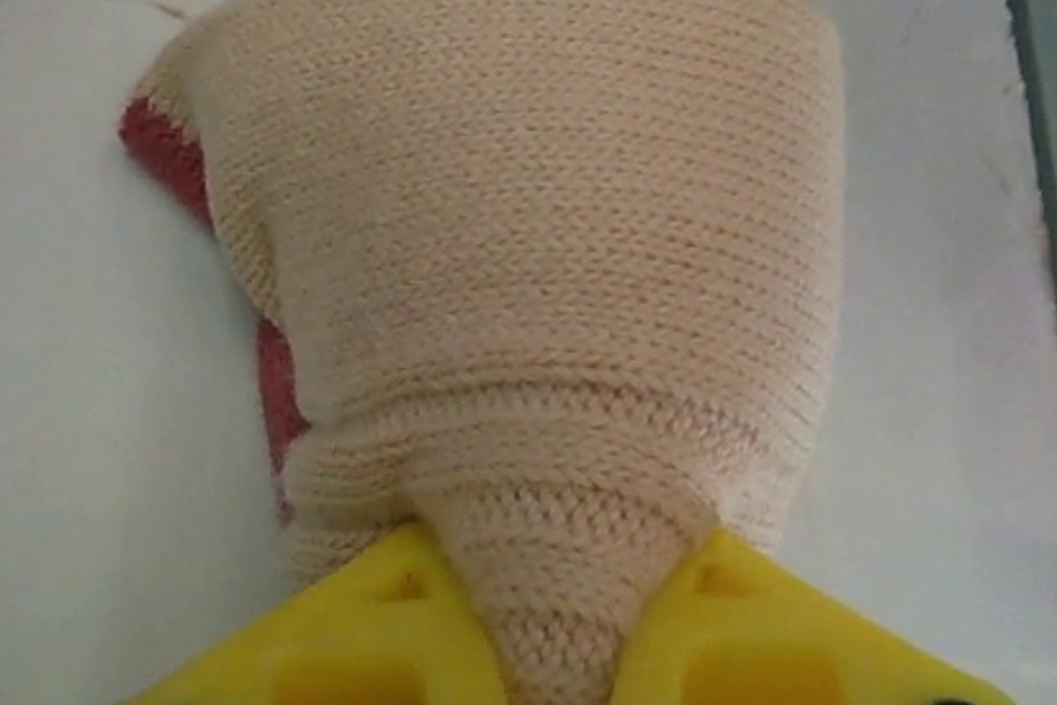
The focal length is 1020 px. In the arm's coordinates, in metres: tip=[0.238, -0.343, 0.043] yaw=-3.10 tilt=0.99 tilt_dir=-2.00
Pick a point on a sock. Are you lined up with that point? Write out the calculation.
Sock: pixel (533, 225)
Spot straight below the gripper: (563, 598)
Error right in the image ~ -0.014 m
Error up in the image ~ 0.030 m
Image right, in the arm's axes = (cos(yaw), sin(yaw)) = (cos(-3.10), sin(-3.10)) = (-0.999, -0.042)
Image up, in the arm's axes = (-sin(yaw), cos(yaw)) = (0.042, -0.999)
Move = error right * image right + error up * image up = -0.014 * (-0.999, -0.042) + 0.030 * (0.042, -0.999) = (0.015, -0.029) m
Goal = tip + move = (0.238, -0.343) + (0.015, -0.029) = (0.253, -0.372) m
Distance to move = sqrt(0.015**2 + (-0.029)**2) = 0.033 m
Lined up (within 0.02 m)? 0.033 >= 0.02, so no
